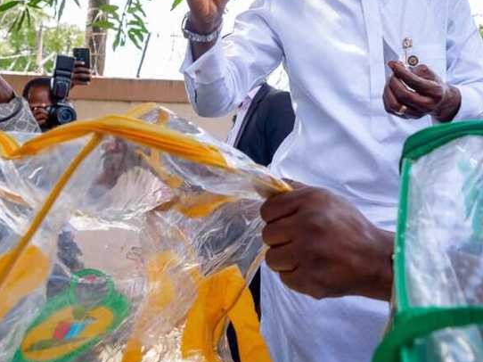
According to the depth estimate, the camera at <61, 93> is 9.9 feet from the camera.
